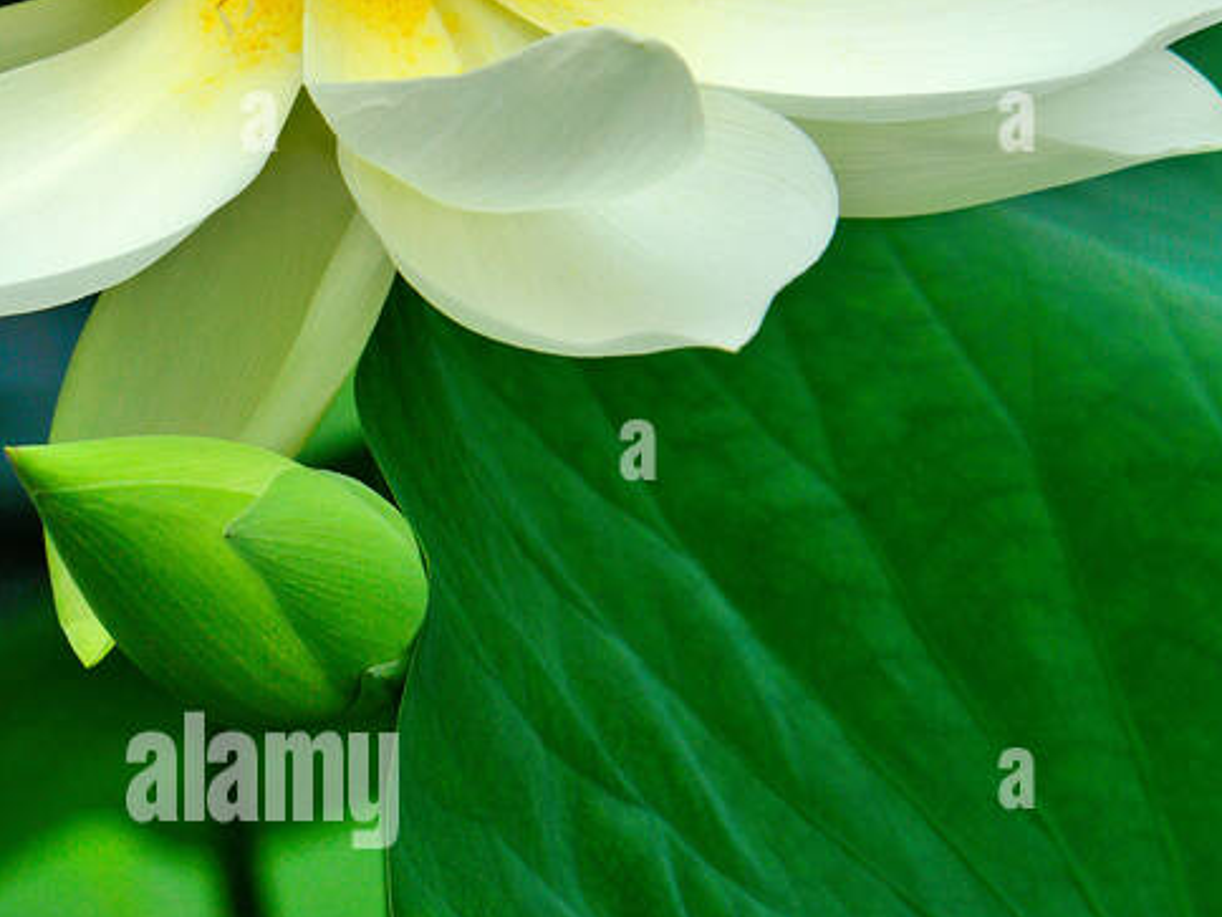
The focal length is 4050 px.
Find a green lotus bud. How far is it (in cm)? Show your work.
Position in the image: (231, 572)
Endpoints: (13, 468), (410, 645)
Size in the image = sqrt((410 - 13)^2 + (645 - 468)^2) = 435 px
True size ≈ 5.1 cm
Distance = focal length * true size / size in the image = 4050 * 5.1 / 435 = 47.5 cm
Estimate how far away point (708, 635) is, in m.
0.55
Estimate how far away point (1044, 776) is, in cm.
54.9
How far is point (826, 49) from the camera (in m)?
0.52
